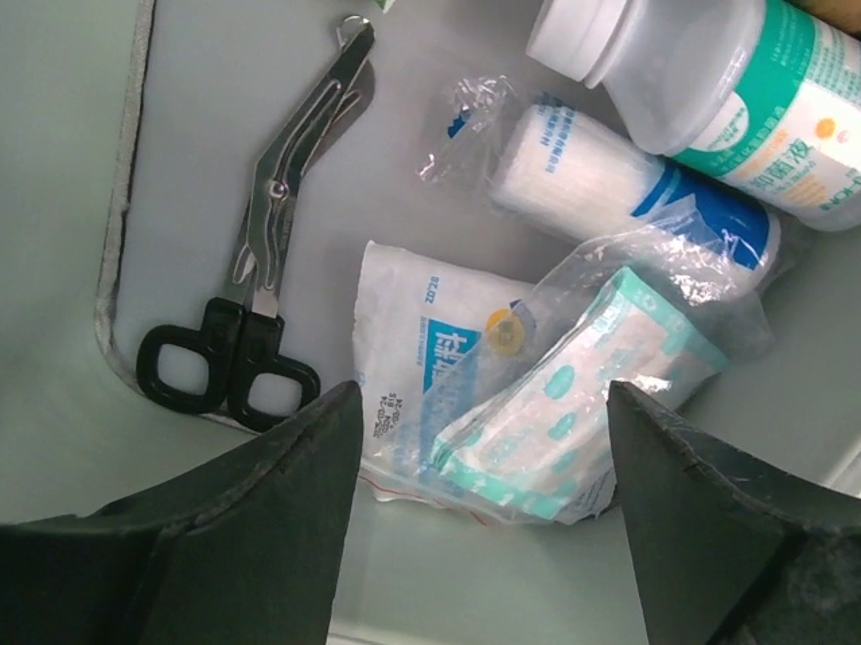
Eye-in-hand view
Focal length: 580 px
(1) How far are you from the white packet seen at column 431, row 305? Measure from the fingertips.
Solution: 44mm
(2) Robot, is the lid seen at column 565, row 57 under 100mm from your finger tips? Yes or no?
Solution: Yes
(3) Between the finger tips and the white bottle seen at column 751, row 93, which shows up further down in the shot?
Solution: The finger tips
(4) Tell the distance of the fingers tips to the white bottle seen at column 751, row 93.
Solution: 96mm
